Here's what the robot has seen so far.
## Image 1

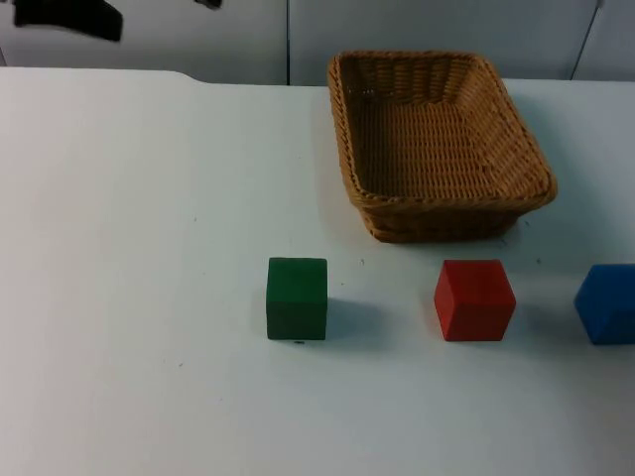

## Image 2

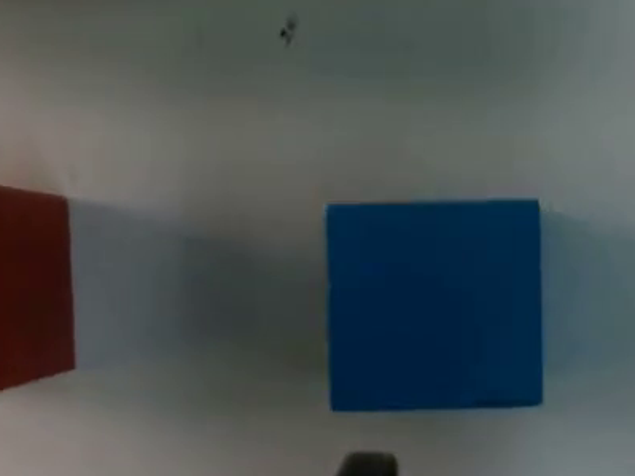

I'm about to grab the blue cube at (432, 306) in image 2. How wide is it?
approx. 1.9 in

